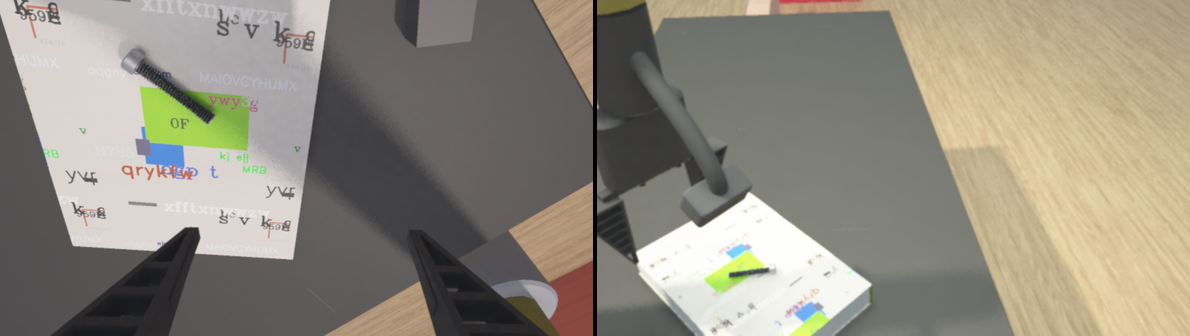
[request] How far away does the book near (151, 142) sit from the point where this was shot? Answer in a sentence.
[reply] The book near (151, 142) lies at roughly 21.4cm from the camera.
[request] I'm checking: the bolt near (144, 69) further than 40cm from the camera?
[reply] No
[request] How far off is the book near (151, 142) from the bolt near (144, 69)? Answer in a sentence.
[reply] The 3D distance between the bolt near (144, 69) and the book near (151, 142) comes to 4.9cm.
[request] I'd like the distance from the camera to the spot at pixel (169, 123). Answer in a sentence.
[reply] The spot at pixel (169, 123) appears at a camera distance of 20.8cm.
